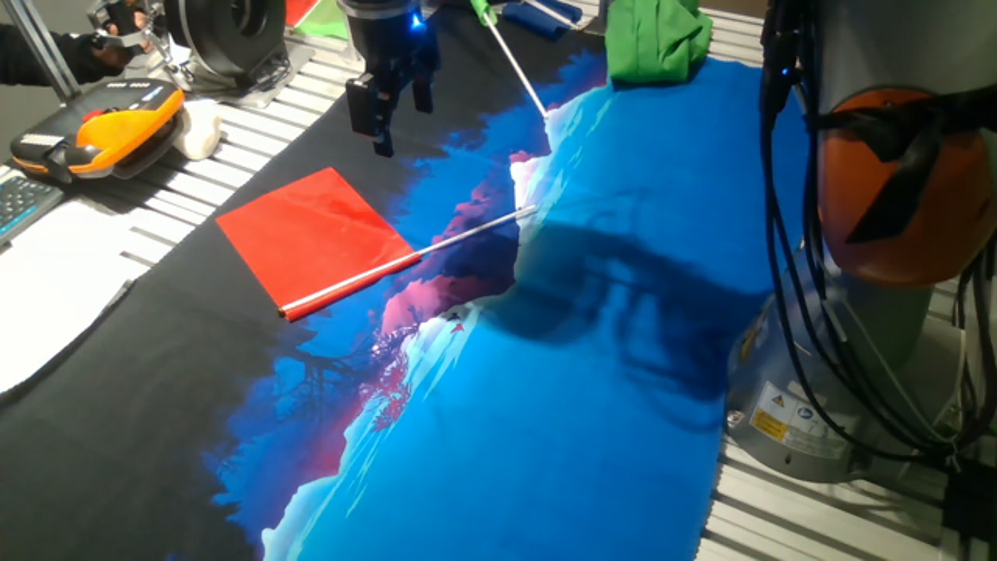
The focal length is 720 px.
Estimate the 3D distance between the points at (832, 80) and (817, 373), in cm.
29.4
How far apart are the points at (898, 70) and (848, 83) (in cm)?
3.2
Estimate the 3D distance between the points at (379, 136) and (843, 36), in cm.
46.2
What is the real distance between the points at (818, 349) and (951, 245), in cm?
20.8
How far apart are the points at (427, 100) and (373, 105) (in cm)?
12.3
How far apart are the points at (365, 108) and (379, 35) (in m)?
0.07
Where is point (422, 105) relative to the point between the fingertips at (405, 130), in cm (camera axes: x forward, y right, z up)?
1.9, 1.8, 3.3
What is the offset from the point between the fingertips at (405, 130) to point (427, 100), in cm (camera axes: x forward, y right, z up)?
1.0, 2.4, 3.7
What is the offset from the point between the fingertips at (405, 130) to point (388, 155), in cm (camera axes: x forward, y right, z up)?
-3.3, -1.5, -3.5
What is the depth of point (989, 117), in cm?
44.2
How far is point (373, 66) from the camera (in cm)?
72.4
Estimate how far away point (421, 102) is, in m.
0.84
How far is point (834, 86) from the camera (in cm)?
48.9
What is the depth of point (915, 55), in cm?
44.4
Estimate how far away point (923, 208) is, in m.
0.47
